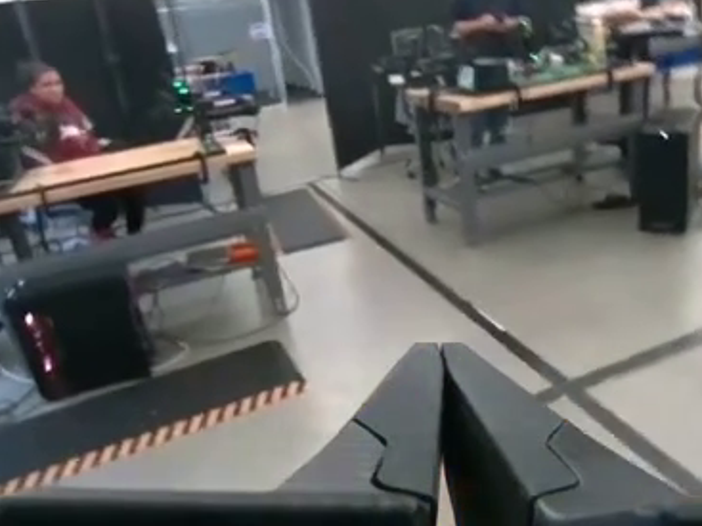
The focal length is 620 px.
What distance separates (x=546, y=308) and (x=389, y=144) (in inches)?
111.29

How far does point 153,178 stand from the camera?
2895 mm

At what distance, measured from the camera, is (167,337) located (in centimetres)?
320.9

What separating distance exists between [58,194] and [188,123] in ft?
3.318

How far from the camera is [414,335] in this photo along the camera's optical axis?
284.0cm

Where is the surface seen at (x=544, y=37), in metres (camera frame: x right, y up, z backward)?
(1.241, 1.447, -3.891)

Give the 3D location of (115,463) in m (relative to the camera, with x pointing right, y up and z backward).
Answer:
(-0.858, -0.736, -2.314)

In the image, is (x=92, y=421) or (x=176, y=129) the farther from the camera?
(x=176, y=129)

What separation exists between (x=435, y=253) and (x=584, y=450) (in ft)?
11.949

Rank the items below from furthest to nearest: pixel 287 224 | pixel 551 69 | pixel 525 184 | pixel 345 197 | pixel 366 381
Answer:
1. pixel 345 197
2. pixel 287 224
3. pixel 525 184
4. pixel 551 69
5. pixel 366 381

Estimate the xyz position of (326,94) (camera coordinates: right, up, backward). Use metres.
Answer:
(-0.194, 1.366, -5.051)

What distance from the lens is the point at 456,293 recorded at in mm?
3151

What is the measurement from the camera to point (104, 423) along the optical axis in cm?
257.2

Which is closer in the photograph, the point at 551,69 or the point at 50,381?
the point at 50,381

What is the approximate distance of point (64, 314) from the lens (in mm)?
2698

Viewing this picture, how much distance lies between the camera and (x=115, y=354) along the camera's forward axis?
2.823 meters

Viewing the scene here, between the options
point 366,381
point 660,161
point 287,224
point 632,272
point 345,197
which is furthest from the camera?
point 345,197

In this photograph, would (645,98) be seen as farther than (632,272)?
Yes

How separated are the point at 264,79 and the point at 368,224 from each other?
5.732ft

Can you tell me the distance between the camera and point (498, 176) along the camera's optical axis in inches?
151.50

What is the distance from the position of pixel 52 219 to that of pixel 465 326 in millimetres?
2073

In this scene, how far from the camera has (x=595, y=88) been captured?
11.195 feet

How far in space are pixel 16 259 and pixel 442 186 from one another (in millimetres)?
2445
